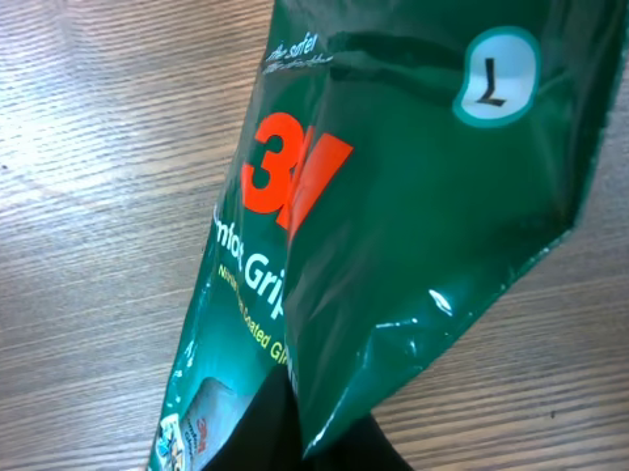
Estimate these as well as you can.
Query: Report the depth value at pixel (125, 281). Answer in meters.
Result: Roughly 0.200m from the viewpoint.
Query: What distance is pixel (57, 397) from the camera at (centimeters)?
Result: Approximately 21.1cm.
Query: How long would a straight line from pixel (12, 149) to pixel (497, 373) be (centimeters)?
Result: Roughly 25.3cm.
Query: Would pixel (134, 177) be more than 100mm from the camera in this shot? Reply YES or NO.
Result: YES
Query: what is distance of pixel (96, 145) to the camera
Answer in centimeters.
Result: About 18.9cm.
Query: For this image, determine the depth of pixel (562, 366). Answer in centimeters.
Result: Maybe 21.1cm.
